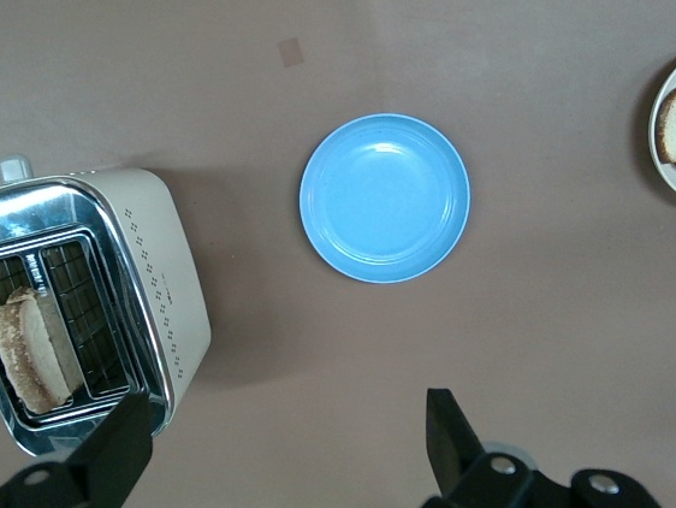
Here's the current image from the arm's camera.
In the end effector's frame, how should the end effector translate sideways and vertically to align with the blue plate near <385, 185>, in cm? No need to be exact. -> It's 9 cm right and 7 cm up in the gripper's frame.
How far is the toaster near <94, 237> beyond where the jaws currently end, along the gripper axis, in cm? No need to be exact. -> Roughly 22 cm ahead of the tips.
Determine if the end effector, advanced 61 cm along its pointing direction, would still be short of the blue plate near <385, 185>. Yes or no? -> No.
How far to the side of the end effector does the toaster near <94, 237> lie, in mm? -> About 178 mm left.
